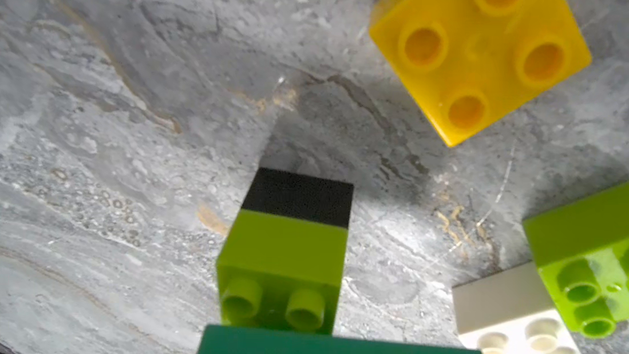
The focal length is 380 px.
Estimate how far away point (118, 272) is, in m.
0.160
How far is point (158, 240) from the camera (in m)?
0.146
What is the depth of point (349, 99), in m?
0.106
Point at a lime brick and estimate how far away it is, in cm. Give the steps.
Position in the image: (602, 243)
Opposite edges: (584, 199), (628, 319)
Size in pixels = sqrt((628 - 584)^2 + (319 - 199)^2) = 128 px
Physical size: about 3.7 cm
Depth = focal length * physical size / size in pixels = 380 * 3.7 / 128 = 11.0 cm
